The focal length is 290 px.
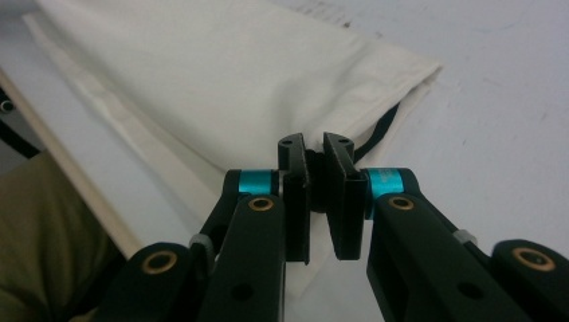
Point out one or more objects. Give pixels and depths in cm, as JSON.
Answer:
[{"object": "cloth", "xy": [222, 74], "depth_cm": 21.7}]

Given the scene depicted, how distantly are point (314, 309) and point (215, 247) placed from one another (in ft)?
0.26

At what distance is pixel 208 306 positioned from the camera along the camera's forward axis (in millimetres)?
45

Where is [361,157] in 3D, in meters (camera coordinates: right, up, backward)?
(0.046, 0.002, -0.173)

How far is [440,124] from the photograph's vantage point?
19.0 cm

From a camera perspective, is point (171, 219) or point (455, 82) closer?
point (171, 219)

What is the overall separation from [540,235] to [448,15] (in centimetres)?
21.8

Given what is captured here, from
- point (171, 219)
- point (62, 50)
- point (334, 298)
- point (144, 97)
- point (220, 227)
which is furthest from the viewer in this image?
point (62, 50)

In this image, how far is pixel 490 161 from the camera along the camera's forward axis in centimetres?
17.0

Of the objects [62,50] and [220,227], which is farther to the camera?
[62,50]

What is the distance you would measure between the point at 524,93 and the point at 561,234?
0.11 m

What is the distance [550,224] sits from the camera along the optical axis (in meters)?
0.14

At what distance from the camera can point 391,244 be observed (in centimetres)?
6.3

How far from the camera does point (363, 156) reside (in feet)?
0.57

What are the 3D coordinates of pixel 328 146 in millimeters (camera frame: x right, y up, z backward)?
(15, 5, -100)

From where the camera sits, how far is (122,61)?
9.47 inches

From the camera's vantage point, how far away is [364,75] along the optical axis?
19.8cm

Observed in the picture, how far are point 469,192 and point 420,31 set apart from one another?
0.17 meters
